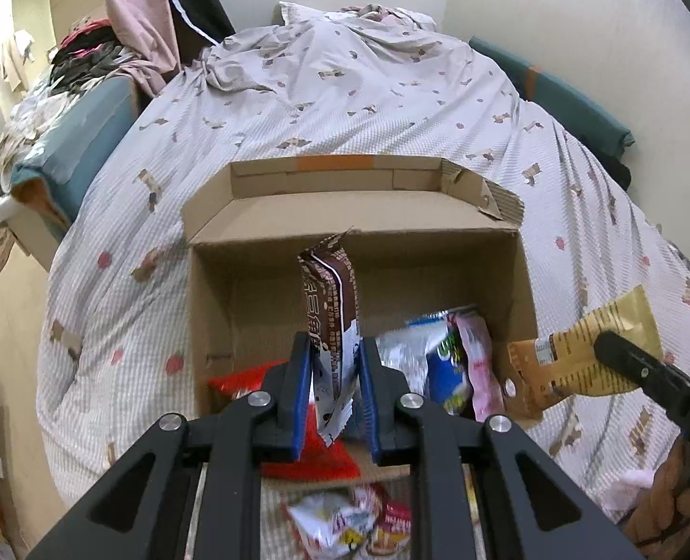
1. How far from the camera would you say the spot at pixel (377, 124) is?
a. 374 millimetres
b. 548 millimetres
b
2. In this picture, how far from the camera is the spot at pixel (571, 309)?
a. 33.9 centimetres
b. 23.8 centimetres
a
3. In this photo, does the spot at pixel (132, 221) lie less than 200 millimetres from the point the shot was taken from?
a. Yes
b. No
b
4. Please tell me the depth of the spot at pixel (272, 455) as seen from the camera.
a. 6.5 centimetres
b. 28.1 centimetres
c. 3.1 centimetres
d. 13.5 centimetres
a
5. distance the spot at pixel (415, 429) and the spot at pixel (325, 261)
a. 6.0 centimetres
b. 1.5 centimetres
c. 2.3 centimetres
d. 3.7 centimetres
a
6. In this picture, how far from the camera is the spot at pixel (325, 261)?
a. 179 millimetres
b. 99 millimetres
b
